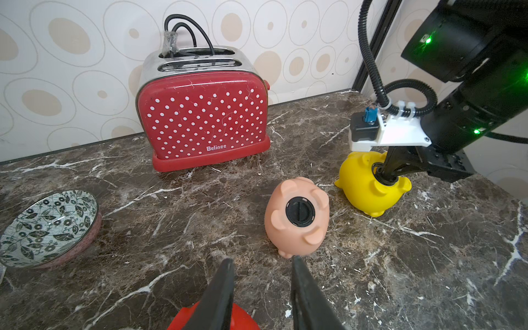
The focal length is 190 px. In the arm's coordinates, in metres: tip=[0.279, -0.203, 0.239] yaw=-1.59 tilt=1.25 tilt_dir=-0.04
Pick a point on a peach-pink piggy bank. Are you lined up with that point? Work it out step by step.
Peach-pink piggy bank: pixel (297, 210)
Spot straight below the gripper: (250, 326)
Offset right in the image: about 0.065 m
Offset up in the image: about 0.119 m
Image right, in the arm's axes = (cos(yaw), sin(yaw)) = (cos(-1.59), sin(-1.59)) = (-0.019, -1.000)
Image up, in the arm's axes = (-sin(yaw), cos(yaw)) = (1.000, -0.019)
Move = offset right * image right + offset up * image up = 0.065 * (-0.019, -1.000) + 0.119 * (1.000, -0.019) = (0.118, -0.067) m
Target = tip + move = (0.279, -0.203) + (0.118, -0.067) = (0.397, -0.270) m
Length of the move = sqrt(0.118^2 + (-0.067)^2) = 0.136 m
Lined up (within 0.02 m)? 0.136 >= 0.02, so no
